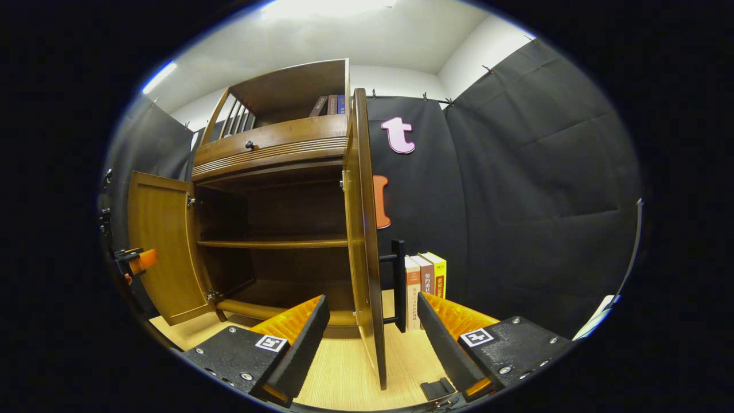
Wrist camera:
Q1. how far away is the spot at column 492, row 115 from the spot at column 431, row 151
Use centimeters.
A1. roughly 48.1cm

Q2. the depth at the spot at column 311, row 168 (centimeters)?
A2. roughly 48.6cm

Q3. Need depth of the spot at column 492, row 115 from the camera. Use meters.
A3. roughly 0.725m

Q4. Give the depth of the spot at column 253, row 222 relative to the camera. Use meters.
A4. roughly 0.761m

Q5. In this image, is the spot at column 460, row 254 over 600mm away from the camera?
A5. yep

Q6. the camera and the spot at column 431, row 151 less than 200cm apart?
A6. yep

